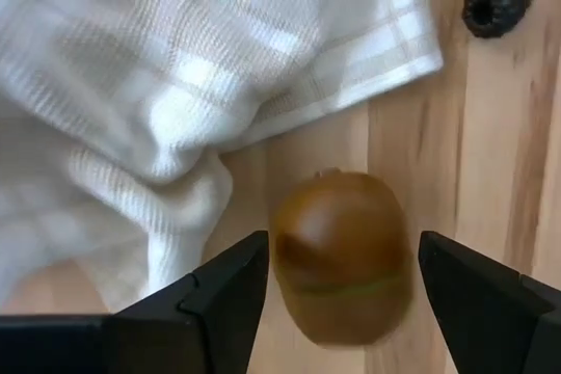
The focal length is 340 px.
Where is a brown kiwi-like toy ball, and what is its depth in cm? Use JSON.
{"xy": [340, 271], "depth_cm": 11.8}
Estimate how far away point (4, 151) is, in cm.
9.1
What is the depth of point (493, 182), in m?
0.157
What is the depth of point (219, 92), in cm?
10.2
